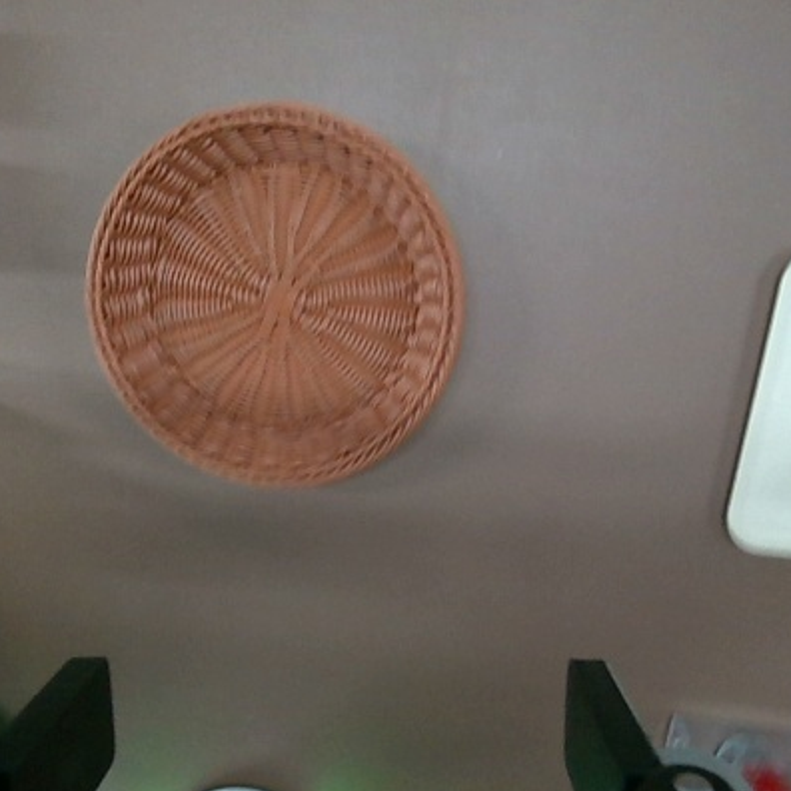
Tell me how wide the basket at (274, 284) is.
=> Somewhere near 11.4 inches.
